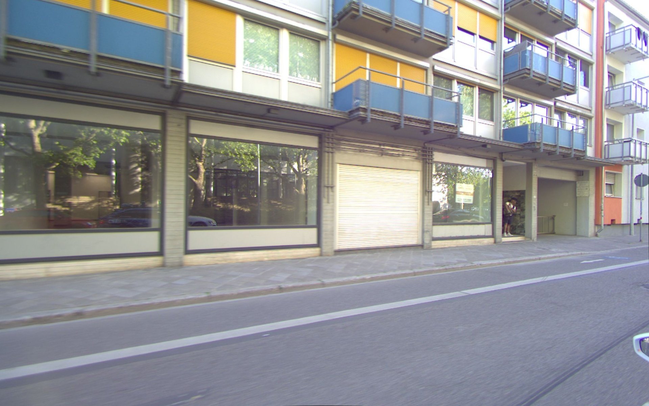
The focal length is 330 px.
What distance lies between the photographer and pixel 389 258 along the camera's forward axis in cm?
909

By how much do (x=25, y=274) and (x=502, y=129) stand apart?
1526 centimetres

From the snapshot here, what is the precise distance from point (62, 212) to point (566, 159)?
25076 millimetres

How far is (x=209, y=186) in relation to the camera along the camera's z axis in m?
21.3

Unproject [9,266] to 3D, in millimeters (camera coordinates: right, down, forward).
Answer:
(-5897, 1093, 6179)

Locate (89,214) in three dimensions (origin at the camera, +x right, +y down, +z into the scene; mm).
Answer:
(-16425, 582, 23009)

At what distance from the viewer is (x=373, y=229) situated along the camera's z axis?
10.5 m

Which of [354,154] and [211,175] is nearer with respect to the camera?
[354,154]

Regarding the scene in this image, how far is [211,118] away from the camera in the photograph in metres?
8.03

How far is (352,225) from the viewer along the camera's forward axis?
33.3 feet

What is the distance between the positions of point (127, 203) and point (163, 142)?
553 inches

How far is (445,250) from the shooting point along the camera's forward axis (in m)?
10.7

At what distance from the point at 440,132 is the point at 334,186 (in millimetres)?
3655

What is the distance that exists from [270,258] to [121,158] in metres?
11.1

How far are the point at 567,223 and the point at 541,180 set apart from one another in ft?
8.89

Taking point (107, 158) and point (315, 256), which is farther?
point (107, 158)

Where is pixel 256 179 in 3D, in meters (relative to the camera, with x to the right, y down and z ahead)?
(-3.01, -1.07, 14.18)

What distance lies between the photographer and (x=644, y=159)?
20.9 meters

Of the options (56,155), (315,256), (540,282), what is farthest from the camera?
(56,155)

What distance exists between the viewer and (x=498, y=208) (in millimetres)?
13574

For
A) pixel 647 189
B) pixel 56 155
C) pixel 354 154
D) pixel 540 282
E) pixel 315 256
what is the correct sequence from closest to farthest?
pixel 540 282
pixel 315 256
pixel 354 154
pixel 56 155
pixel 647 189

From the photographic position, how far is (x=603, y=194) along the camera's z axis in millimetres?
18088

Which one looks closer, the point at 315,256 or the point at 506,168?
the point at 315,256
